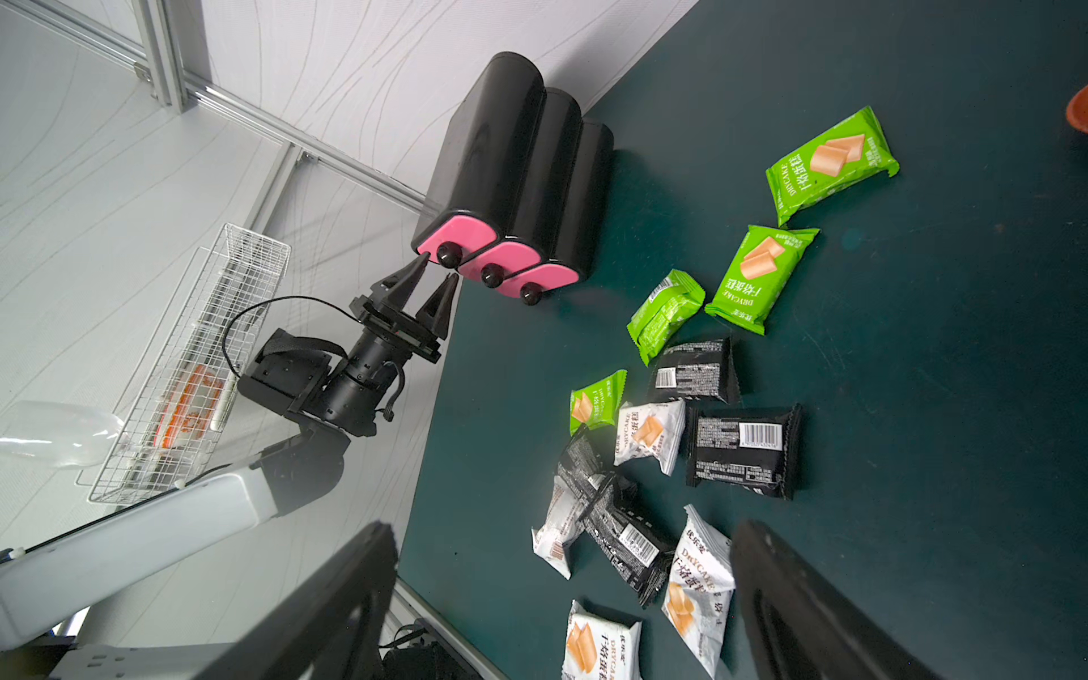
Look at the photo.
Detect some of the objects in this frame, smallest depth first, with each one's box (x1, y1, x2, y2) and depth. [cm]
- white snack packet: [662, 505, 736, 678]; 24.7 cm
- black snack packet: [685, 403, 802, 500]; 24.9 cm
- green snack packet: [766, 107, 900, 226]; 25.7 cm
- green snack packet: [705, 226, 819, 335]; 28.5 cm
- black snack packet: [583, 474, 677, 608]; 28.7 cm
- black snack packet: [647, 338, 740, 404]; 29.0 cm
- white snack packet: [562, 601, 642, 680]; 30.4 cm
- white snack packet: [614, 401, 685, 476]; 30.7 cm
- green snack packet: [627, 269, 706, 366]; 33.1 cm
- black snack packet: [557, 424, 614, 515]; 34.5 cm
- white snack packet: [531, 475, 586, 580]; 35.8 cm
- green snack packet: [570, 370, 627, 435]; 38.7 cm

